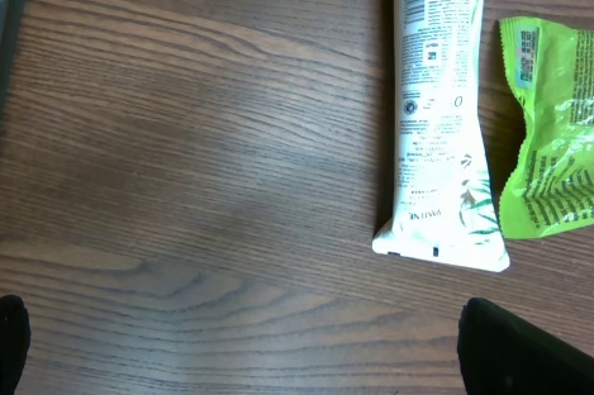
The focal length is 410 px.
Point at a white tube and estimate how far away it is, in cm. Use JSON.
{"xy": [441, 229], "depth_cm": 24.1}
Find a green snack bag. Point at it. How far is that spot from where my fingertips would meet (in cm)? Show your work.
Where the fingertips would meet: pixel (235, 320), depth ~ 9.5 cm
Green snack bag: pixel (573, 188), depth ~ 25.6 cm
Forward = object depth - fingertip depth = 25.6 - 9.5 = 16.1 cm
Right of the fingertips ~ 21.1 cm
Down from the fingertips ~ -2.6 cm
Straight-line distance = sqrt(forward**2 + right**2 + down**2) = sqrt(16.1**2 + 21.1**2 + (-2.6)**2) = 26.7 cm
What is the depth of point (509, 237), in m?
0.254
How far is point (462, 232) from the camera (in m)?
0.239
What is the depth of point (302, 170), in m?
0.274
